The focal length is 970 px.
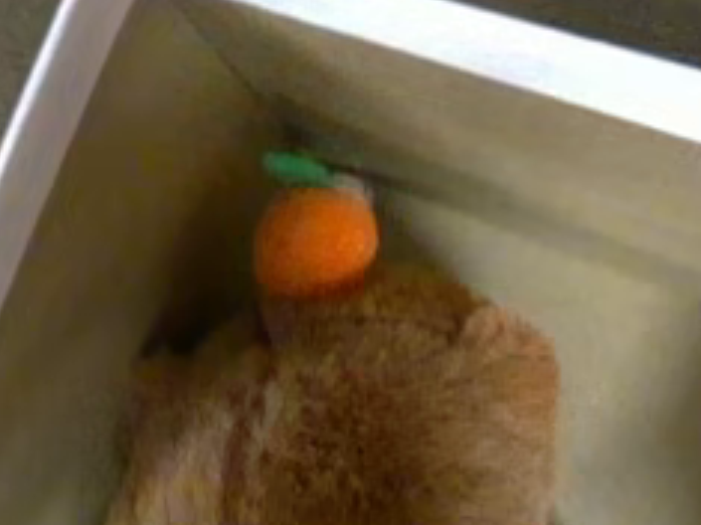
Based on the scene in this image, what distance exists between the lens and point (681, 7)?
0.206 meters

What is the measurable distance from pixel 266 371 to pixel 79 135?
0.041 m

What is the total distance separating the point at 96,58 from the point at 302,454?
0.189 ft

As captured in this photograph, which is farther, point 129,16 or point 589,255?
point 589,255

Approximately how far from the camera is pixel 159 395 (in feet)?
0.474

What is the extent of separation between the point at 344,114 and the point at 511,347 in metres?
0.045

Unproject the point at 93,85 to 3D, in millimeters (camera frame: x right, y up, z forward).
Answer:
(-33, 23, 123)

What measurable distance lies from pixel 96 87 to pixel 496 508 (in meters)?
0.076

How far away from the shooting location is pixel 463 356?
0.459 ft

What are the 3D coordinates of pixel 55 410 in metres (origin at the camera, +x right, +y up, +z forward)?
(-0.047, -0.024, 0.149)

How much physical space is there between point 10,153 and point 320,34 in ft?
0.135

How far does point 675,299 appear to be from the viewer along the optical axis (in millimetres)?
194

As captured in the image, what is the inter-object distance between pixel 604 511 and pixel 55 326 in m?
0.111

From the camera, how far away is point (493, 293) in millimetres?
200

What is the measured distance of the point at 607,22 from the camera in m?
0.208

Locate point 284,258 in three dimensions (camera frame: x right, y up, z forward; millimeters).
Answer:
(-11, 1, 153)

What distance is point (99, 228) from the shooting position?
140mm

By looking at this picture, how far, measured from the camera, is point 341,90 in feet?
0.466

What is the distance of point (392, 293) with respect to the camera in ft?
0.488

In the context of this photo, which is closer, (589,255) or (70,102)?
(70,102)
